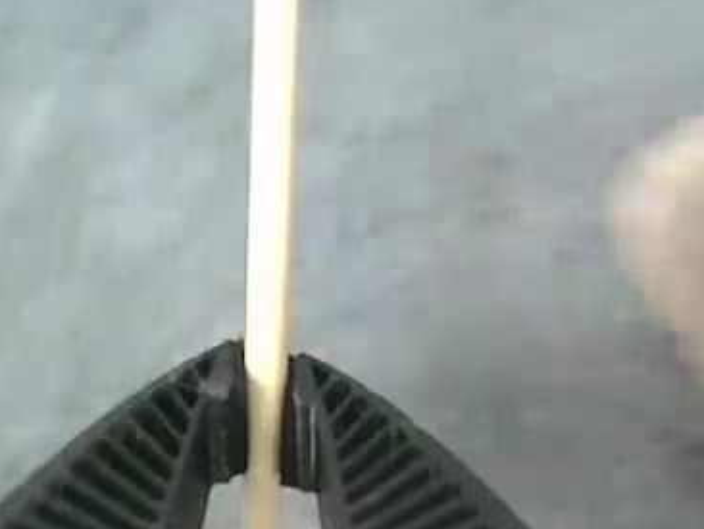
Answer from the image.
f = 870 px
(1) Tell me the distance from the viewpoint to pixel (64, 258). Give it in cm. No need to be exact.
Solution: Around 20 centimetres
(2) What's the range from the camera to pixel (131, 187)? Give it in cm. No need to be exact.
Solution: Around 21 centimetres
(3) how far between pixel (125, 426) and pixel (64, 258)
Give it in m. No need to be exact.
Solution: Around 0.10 metres
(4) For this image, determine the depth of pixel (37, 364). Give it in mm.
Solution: Around 201 millimetres
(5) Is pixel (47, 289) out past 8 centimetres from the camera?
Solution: Yes
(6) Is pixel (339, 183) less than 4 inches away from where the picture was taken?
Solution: No
